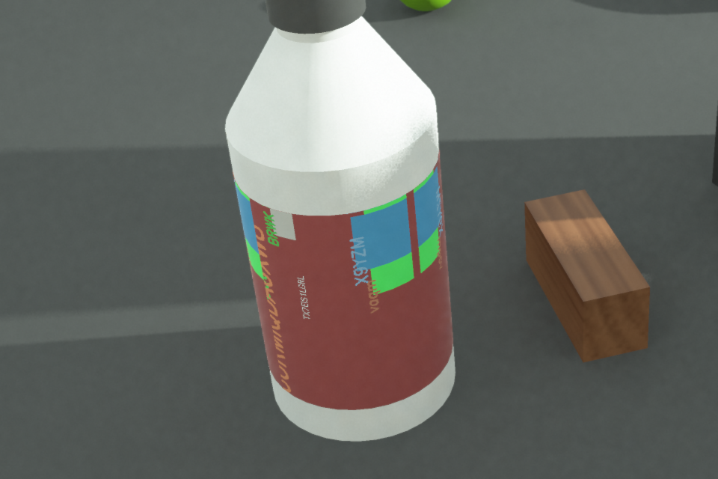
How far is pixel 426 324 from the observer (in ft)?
1.44

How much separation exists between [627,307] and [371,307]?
0.10 metres

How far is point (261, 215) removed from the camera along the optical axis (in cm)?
41.2

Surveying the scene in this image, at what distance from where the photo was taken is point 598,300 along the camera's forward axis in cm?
46.2

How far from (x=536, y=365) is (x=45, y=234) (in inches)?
9.17

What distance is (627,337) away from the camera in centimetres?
47.6

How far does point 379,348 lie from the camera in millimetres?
433

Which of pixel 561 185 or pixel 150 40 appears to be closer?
pixel 561 185

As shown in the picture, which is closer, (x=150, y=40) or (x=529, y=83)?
(x=529, y=83)

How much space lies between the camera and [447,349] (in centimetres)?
46.0

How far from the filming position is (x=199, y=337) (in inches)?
20.14

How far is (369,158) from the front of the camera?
0.39m

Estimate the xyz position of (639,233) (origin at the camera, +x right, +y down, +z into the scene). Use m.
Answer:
(0.116, -0.002, 0.538)

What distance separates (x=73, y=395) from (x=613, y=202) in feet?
0.78

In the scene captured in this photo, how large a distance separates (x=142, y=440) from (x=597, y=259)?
17.8 cm

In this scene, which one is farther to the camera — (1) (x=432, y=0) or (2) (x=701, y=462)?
(1) (x=432, y=0)

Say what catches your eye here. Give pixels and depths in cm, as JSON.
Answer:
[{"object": "block", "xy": [586, 275], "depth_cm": 47.3}]

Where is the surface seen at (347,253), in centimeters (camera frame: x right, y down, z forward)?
(-0.4, 0.4, 40.9)
